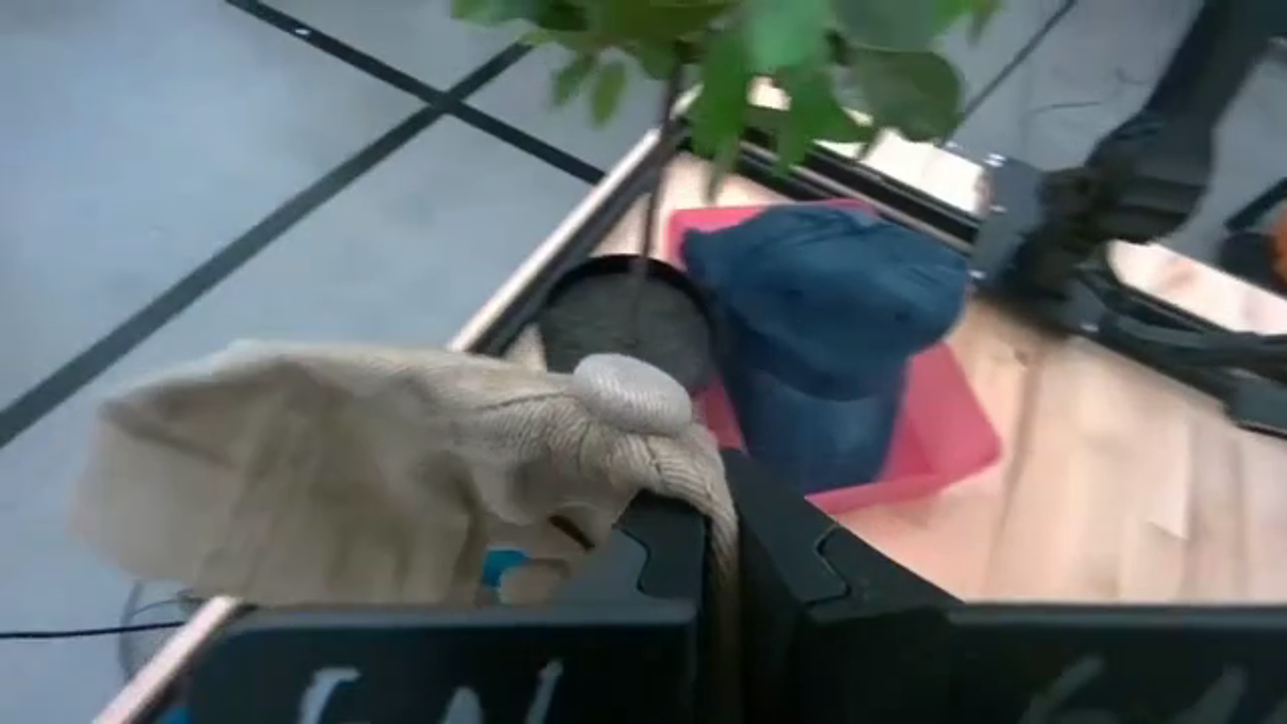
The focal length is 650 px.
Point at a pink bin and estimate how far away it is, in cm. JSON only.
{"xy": [946, 449], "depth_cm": 47.9}
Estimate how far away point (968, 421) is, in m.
0.46
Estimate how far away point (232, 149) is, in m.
1.82
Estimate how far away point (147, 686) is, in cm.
34.9
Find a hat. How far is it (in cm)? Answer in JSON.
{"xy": [833, 284], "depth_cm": 40.7}
